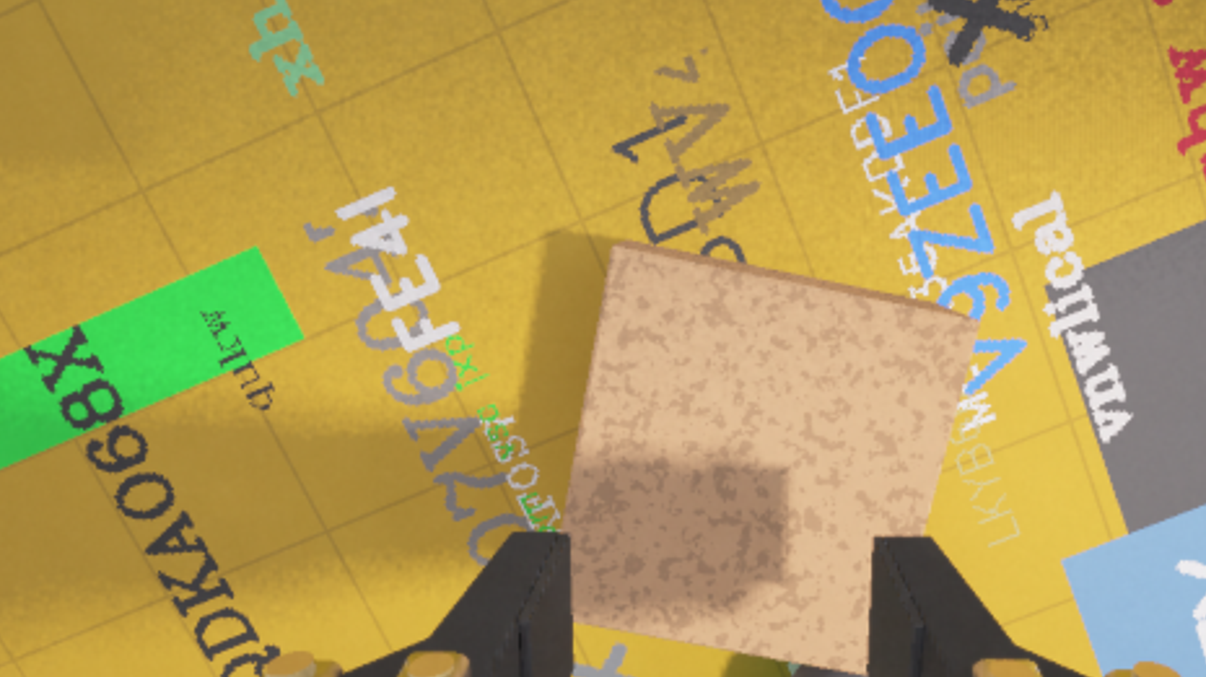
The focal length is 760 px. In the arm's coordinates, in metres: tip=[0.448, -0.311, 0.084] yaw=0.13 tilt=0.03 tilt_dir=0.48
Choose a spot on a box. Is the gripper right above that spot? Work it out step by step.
Box: at (753, 452)
Spot straight below the gripper: (716, 518)
Gap right in the image ~ 0.008 m
Gap up in the image ~ 0.014 m
Image right, in the arm's axes = (cos(yaw), sin(yaw)) = (cos(0.13), sin(0.13)) = (0.992, 0.130)
Image up, in the arm's axes = (-sin(yaw), cos(yaw)) = (-0.130, 0.992)
Move = gap right * image right + gap up * image up = 0.008 * (0.992, 0.130) + 0.014 * (-0.130, 0.992) = (0.006, 0.015) m
New position = tip + move = (0.448, -0.311) + (0.006, 0.015) = (0.454, -0.296) m
Length of the move = sqrt(0.006**2 + 0.015**2) = 0.016 m
Lined up (within 0.02 m)? 0.016 < 0.02, so yes
